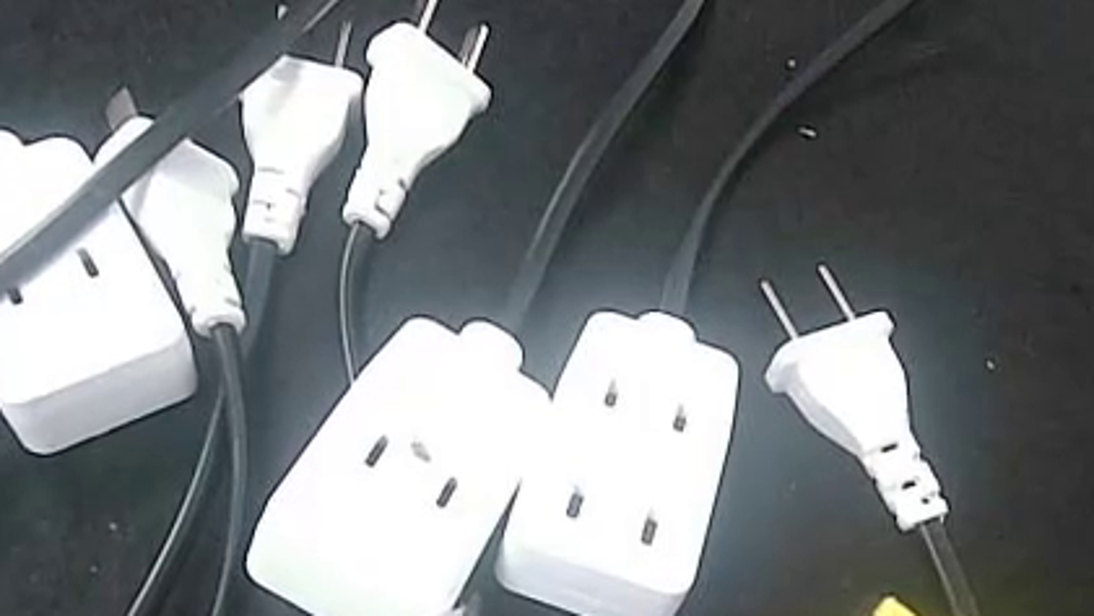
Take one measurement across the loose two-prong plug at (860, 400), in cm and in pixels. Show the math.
Actual size ≈ 1.9 cm
Edges: (803, 417), (908, 387)
Size in pixels = √((908 − 803)² + (417 − 387)²) = 109 px
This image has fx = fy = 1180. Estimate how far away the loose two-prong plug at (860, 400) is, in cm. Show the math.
Distance = focal length × actual size ÷ size in pixels = 1180 × 1.9 ÷ 109 = 20.6 cm
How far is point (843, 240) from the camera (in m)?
0.24
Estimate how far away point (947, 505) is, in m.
0.22
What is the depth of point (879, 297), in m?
0.24
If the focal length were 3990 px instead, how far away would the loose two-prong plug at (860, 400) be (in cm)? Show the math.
Distance = focal length × actual size ÷ size in pixels = 3990 × 1.9 ÷ 109 = 69.6 cm
